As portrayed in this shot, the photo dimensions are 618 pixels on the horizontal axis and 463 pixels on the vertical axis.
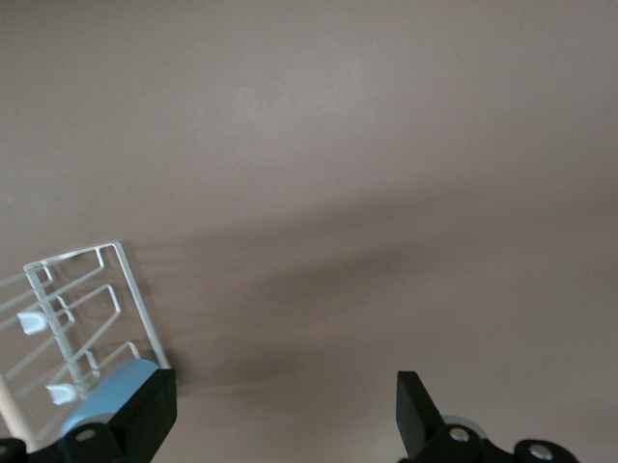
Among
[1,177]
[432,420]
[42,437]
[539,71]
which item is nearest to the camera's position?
[432,420]

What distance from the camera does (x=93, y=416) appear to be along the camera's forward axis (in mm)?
354

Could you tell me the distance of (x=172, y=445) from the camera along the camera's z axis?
1.868 ft

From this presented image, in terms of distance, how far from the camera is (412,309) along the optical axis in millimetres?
512

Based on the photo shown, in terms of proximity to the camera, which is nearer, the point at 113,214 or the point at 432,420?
the point at 432,420

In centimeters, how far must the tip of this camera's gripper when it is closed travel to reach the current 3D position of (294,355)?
38.2

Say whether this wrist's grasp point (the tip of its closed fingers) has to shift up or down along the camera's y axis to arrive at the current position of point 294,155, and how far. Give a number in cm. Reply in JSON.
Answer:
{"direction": "up", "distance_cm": 16.2}

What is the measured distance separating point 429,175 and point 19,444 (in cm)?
45.1

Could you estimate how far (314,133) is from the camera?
460 millimetres

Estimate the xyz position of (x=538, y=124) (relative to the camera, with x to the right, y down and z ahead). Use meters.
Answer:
(0.277, -0.136, 0.454)

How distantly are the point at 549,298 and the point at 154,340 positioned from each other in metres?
0.552

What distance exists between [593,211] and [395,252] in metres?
0.259

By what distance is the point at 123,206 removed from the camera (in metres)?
0.485

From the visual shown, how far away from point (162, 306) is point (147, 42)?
13.21 inches

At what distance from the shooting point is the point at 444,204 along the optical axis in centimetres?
47.9

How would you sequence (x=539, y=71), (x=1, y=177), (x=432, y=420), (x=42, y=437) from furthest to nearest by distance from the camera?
(x=42, y=437) → (x=1, y=177) → (x=539, y=71) → (x=432, y=420)

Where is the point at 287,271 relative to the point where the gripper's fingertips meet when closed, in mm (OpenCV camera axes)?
(-23, -14, 338)

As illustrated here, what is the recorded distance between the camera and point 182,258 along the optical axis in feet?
1.640

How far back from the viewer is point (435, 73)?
1.452 feet

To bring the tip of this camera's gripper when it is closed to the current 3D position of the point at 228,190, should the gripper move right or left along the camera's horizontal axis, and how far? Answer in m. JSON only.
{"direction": "left", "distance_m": 0.096}

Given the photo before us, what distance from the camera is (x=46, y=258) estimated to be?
1.648 ft

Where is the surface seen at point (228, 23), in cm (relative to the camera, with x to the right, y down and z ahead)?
(-9.8, -24.8, 43.3)

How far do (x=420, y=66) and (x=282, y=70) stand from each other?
16.4 cm

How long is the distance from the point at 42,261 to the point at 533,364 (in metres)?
0.697

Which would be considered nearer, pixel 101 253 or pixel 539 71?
pixel 539 71

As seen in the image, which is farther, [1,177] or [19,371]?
[19,371]

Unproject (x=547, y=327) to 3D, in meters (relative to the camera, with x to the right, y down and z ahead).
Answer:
(0.328, 0.128, 0.516)
